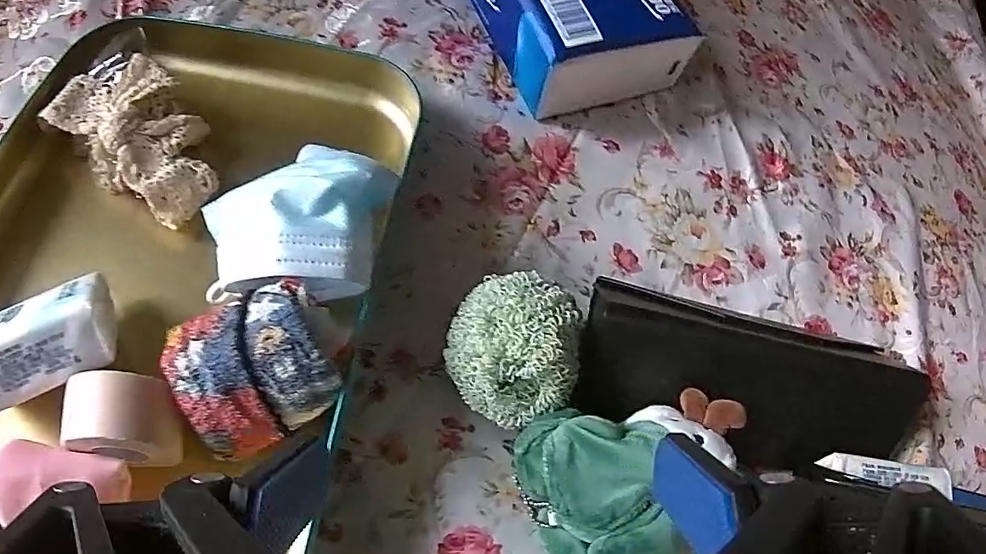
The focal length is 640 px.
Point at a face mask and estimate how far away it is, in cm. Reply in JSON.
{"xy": [300, 228], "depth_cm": 22.4}
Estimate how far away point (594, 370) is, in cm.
25.6
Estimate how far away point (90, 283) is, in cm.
21.1
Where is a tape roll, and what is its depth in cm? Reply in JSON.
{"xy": [117, 419], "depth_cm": 18.9}
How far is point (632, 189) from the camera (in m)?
0.336
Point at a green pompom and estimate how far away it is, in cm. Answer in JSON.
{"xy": [512, 347], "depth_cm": 23.4}
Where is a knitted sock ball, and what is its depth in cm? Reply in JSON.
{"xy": [253, 368], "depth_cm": 20.6}
